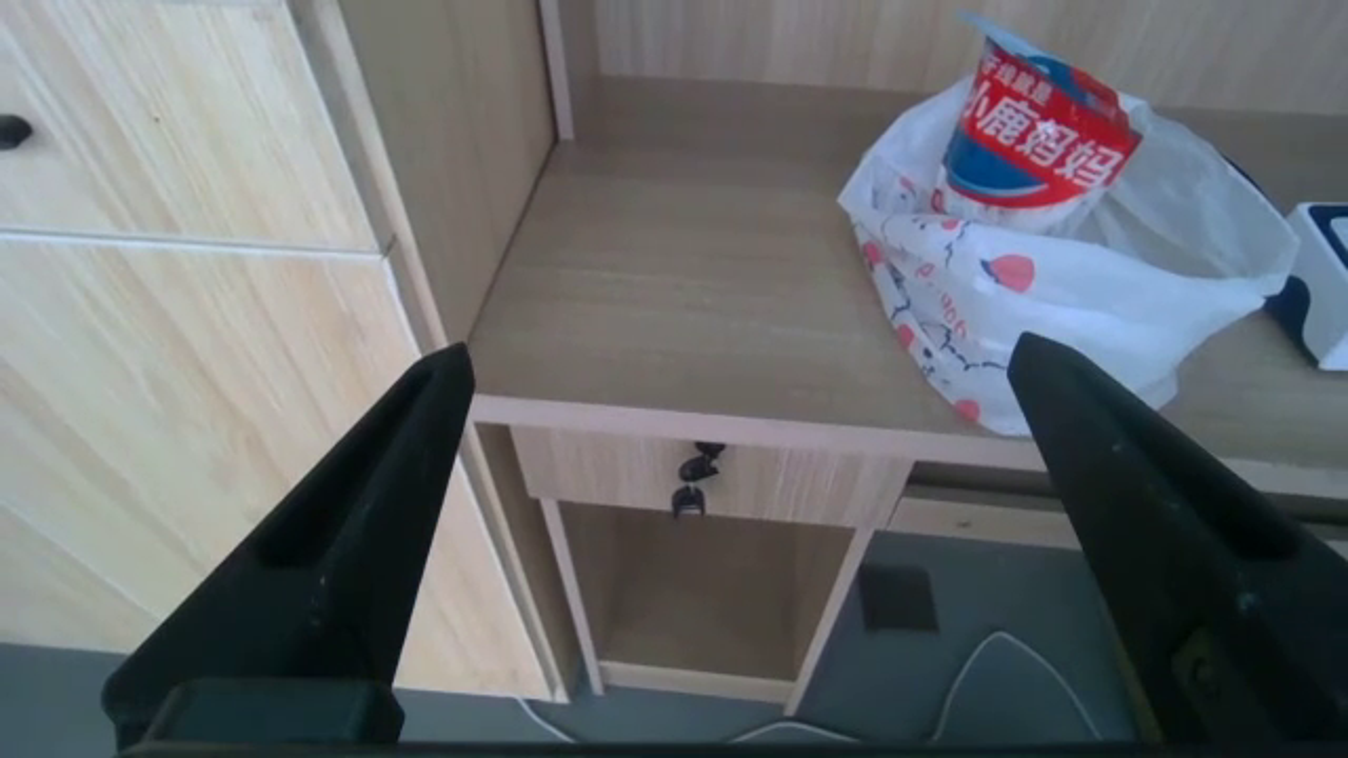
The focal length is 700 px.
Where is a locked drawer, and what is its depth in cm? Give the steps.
Location: (586, 466)
Opposite edges: (520, 463), (900, 494)
Apparent span = √((900 − 520)² + (494 − 463)²) = 381 px
Physical span ≈ 28.2 cm
Depth = focal length × physical span / apparent span = 700 × 28.2 / 381 = 51.8 cm
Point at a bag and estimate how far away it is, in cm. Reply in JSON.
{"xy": [972, 291], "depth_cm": 40.5}
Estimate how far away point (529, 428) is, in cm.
49.2
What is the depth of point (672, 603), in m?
0.94
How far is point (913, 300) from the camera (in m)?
0.46
